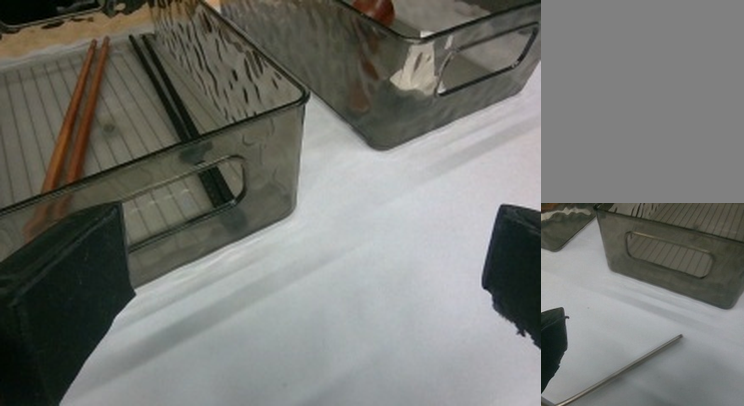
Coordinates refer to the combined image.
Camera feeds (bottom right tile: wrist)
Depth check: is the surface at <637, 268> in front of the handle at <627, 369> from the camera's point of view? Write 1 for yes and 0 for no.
0
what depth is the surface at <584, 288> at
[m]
roughly 0.211 meters
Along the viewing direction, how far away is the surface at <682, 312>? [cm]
roughly 18.8 centimeters
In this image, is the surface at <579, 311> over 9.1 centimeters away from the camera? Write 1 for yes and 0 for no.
1
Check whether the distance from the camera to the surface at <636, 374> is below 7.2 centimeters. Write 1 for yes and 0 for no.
0
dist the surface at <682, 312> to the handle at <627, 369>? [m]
roughly 0.078 meters
